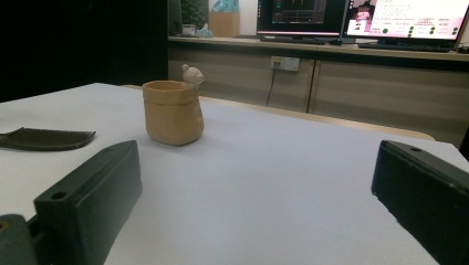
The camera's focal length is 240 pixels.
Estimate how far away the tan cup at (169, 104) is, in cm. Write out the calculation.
Actual span ≈ 7.5 cm
Opposite edges: (144, 104), (199, 104)
Span in pixels = 199 − 144 = 55 px
Distance from the camera = focal length × actual span / span in pixels = 240 × 7.5 / 55 = 32.7 cm
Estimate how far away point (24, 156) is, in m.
0.299
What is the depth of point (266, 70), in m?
1.512
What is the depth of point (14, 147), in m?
0.317
